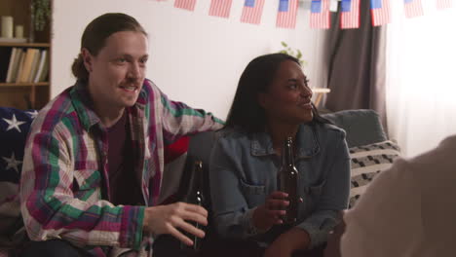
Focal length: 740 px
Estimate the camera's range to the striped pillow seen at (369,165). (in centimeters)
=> Depth: 254.5 centimeters.
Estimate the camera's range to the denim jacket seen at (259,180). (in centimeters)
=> Depth: 219.3 centimeters.
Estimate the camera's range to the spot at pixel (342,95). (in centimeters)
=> Depth: 507.0 centimeters.
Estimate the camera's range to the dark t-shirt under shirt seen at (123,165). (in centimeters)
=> Depth: 222.5 centimeters.
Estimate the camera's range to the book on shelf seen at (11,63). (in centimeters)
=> Depth: 375.4 centimeters.
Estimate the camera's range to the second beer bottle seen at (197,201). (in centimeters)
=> Depth: 212.3 centimeters.
